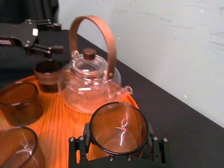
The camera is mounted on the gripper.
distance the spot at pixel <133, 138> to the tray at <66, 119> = 16 centimeters
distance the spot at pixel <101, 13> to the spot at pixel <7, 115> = 48 centimeters
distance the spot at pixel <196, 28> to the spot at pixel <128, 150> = 30 centimeters
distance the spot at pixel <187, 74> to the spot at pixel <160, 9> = 19 centimeters
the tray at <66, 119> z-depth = 29 centimeters
